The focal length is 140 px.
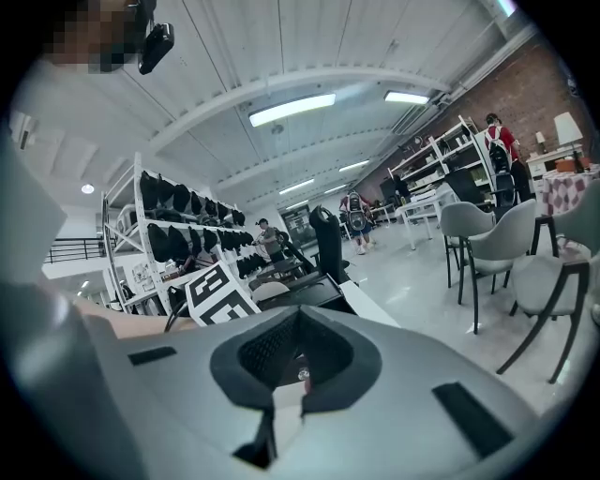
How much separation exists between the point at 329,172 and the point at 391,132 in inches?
89.30

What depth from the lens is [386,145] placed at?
3.736 metres

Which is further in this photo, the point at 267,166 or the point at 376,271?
the point at 267,166

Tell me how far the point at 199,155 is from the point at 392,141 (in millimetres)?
5152

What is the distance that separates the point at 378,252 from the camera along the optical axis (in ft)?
9.136

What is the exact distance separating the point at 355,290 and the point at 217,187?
11.697 feet

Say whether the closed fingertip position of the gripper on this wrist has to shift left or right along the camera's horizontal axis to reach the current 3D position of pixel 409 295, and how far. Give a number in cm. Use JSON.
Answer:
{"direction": "right", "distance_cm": 115.2}

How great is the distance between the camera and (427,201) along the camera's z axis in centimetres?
149.1

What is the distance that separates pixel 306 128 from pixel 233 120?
140.0cm

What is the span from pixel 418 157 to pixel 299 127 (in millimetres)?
3378

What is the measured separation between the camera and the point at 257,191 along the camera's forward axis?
428.2 centimetres

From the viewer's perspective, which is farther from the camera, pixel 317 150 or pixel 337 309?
pixel 317 150

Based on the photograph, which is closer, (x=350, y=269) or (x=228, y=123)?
(x=228, y=123)

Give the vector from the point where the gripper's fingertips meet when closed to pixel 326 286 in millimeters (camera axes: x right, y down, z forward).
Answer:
(79, 78, 253)

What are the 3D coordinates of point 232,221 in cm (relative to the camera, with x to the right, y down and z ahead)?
(-113.9, -26.6, 227.9)

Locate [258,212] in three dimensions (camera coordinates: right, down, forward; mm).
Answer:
(-1392, -841, 4622)

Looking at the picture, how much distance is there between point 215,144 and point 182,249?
196.8 centimetres

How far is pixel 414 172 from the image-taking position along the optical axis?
3.173 m

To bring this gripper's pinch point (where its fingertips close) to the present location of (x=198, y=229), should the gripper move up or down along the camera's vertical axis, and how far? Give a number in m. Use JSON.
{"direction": "up", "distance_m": 0.125}

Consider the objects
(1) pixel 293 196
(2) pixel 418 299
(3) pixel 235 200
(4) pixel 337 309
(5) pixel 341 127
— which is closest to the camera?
(4) pixel 337 309

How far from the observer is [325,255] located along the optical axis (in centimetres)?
112.4

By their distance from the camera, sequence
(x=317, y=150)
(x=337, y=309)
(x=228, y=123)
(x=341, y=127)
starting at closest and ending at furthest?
(x=337, y=309) → (x=228, y=123) → (x=341, y=127) → (x=317, y=150)

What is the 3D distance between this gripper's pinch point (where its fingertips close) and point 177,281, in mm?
1010

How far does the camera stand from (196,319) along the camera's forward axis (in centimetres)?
11.7

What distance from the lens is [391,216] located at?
183.00 inches

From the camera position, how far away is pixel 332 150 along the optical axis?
3437 millimetres

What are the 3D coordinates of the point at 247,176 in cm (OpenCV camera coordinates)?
(-120.6, -139.4, 299.4)
